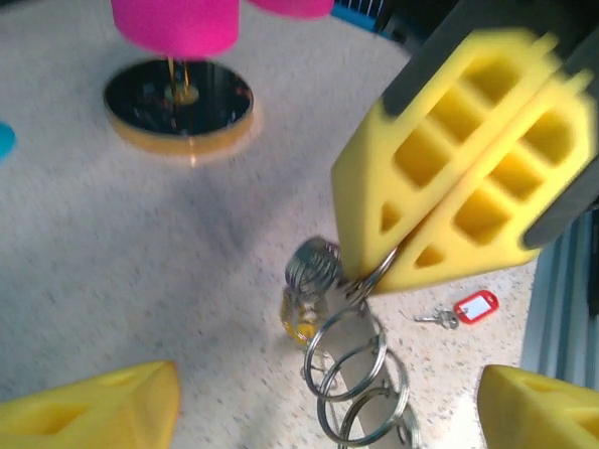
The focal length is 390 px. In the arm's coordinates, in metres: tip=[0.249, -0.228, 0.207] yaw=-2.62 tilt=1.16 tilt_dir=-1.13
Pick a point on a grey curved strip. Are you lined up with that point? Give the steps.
Grey curved strip: at (571, 346)
Where the gripper would land if lowered straight down: (327, 385)
Gap right in the picture: about 0.255 m
Gap up in the picture: about 0.117 m
Picture right, in the arm's axes = (cos(yaw), sin(yaw)) = (cos(-2.62), sin(-2.62)) = (-0.867, -0.498)
Picture up, in the arm's axes = (-sin(yaw), cos(yaw)) = (0.498, -0.867)
Move = gap right * picture right + gap up * picture up = 0.255 * (-0.867, -0.498) + 0.117 * (0.498, -0.867) = (-0.163, -0.228) m
New position = tip + move = (0.249, -0.228) + (-0.163, -0.228) = (0.086, -0.456) m
Distance to move = sqrt((-0.163)^2 + (-0.228)^2) = 0.280 m
Lined up (within 0.02 m)? 0.280 >= 0.02, so no
